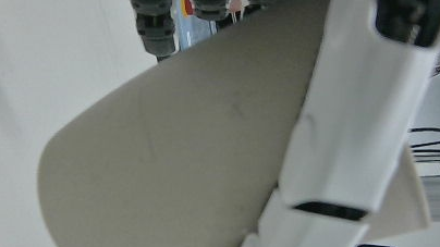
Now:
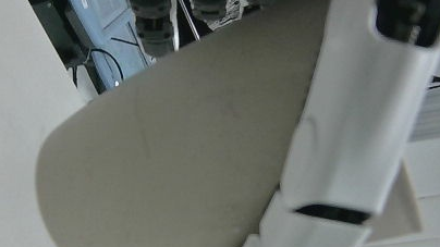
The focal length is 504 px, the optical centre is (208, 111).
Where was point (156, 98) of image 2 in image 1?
moved
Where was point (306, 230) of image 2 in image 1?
moved
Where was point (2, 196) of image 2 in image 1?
[91, 80]
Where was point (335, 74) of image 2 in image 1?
moved
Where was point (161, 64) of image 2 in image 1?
moved
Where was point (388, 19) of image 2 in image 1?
on the gripper
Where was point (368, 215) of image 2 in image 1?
on the gripper
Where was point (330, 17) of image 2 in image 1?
on the gripper
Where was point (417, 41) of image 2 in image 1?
on the gripper
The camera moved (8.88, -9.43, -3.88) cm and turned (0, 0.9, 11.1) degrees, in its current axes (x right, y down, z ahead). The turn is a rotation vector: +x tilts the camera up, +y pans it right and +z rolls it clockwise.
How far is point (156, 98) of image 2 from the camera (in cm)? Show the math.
Match in image 1: it moved, so can't triangulate
Depth ≈ 14.9 cm
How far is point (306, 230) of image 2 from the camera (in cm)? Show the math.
Match in image 1: it moved, so can't triangulate
Depth ≈ 12.0 cm
